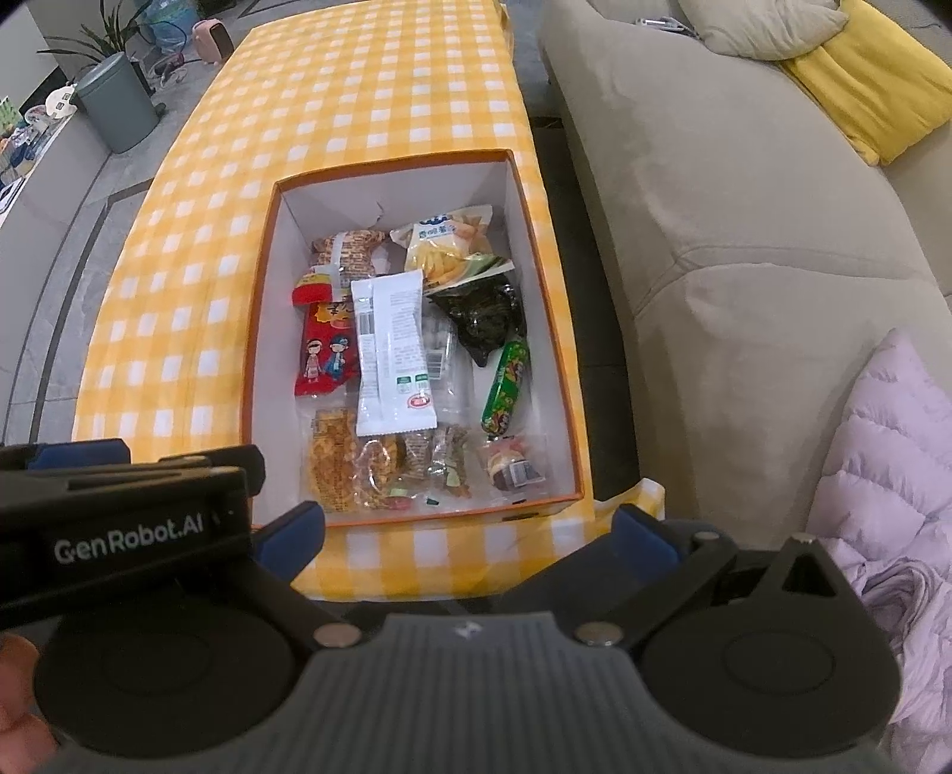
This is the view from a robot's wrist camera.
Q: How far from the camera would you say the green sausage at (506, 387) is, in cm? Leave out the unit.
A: 36.8
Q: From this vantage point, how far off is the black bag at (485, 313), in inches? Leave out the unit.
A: 15.2
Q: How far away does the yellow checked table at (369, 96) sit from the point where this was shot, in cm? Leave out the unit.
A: 55.3
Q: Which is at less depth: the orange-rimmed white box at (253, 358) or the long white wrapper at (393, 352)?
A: orange-rimmed white box
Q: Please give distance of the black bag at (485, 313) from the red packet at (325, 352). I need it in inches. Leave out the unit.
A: 5.8
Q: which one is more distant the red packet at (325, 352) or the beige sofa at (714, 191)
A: beige sofa
